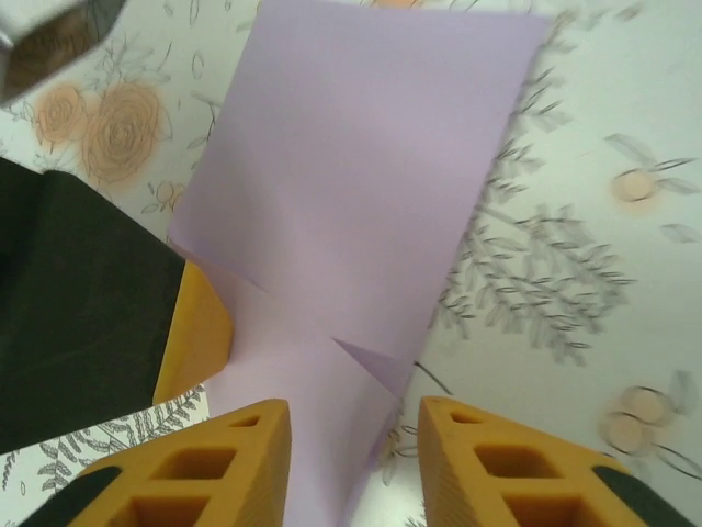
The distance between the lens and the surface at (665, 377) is 10 centimeters.
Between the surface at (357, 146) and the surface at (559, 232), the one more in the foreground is the surface at (559, 232).
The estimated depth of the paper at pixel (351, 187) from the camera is 13 centimeters.
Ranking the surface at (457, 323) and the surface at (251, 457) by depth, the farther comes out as the surface at (457, 323).
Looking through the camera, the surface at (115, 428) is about 16 centimeters away.
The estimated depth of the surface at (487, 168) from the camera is 12 centimeters.
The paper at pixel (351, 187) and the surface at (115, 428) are 12 centimeters apart.
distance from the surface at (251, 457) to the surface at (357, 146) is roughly 10 centimeters
